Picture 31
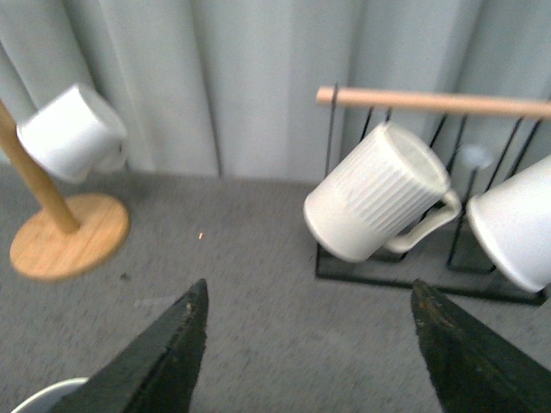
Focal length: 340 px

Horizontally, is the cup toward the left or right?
right
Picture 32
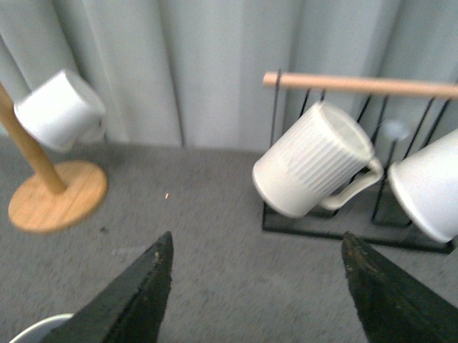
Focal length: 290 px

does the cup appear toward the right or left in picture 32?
right
